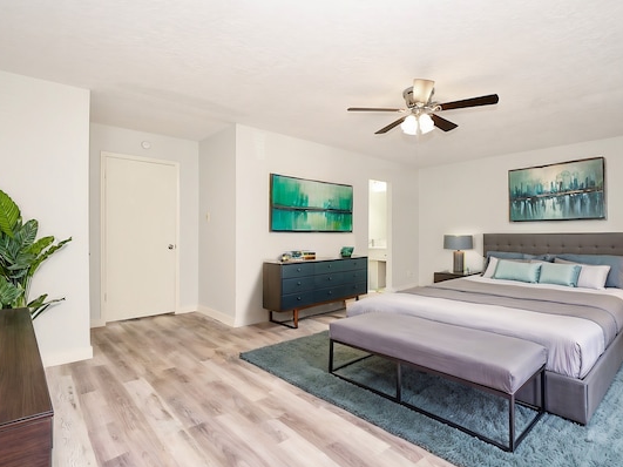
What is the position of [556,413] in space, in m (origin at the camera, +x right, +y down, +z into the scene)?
(1.57, 1.15, 2.13)

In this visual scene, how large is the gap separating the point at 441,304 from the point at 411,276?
3627mm

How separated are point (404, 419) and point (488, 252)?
3.95 metres

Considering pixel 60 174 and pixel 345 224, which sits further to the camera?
pixel 345 224

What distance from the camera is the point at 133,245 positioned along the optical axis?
4.58 meters

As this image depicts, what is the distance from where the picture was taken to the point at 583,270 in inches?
154

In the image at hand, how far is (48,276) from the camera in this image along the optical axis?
311cm

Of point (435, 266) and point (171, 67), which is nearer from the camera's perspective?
point (171, 67)

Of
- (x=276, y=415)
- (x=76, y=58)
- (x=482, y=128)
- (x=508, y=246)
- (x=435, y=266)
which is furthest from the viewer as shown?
(x=435, y=266)

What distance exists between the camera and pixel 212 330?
4.16 m

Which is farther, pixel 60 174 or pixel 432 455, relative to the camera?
pixel 60 174

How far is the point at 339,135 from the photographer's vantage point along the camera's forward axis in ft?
15.1

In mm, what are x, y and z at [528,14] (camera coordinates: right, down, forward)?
(1289, -1296, 1975)

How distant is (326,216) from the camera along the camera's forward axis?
17.0 ft

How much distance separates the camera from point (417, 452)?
183 cm

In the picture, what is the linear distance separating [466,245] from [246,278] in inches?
142

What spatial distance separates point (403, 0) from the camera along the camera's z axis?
6.20ft

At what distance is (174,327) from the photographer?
14.0 ft

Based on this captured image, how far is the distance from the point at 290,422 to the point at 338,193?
12.1 ft

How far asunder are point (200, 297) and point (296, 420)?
3258 mm

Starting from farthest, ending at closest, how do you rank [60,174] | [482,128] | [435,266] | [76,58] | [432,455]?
1. [435,266]
2. [482,128]
3. [60,174]
4. [76,58]
5. [432,455]

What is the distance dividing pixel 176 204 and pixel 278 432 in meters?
3.67

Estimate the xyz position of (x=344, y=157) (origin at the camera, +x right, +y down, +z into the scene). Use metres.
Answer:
(0.53, -1.21, 5.44)
